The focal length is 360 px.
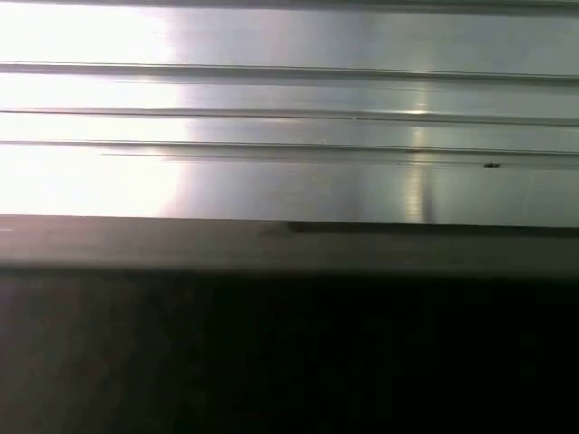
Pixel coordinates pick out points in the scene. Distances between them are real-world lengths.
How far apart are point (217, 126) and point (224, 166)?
0.022 m

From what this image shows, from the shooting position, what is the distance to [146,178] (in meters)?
0.195

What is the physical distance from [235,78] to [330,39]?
5.3 centimetres

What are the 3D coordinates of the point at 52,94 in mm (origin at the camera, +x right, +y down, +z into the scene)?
(-123, -66, 186)

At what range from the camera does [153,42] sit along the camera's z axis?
0.184 metres

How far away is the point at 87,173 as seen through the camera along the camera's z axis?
194mm

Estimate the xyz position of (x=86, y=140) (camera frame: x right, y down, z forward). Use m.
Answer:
(-0.107, -0.043, 0.190)

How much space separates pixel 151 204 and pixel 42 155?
63 millimetres

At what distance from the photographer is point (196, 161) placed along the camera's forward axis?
7.61 inches

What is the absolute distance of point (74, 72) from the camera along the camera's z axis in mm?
185

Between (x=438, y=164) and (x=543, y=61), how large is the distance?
7.4 centimetres

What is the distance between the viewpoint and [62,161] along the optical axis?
192 mm

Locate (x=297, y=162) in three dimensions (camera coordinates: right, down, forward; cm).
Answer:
(0.5, -3.2, 19.5)

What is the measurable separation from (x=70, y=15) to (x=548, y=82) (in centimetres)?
25.2

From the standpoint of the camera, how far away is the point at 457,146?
0.630 ft

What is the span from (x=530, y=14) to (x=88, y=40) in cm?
23.0

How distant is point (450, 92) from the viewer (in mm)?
187

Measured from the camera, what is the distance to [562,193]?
19.7cm
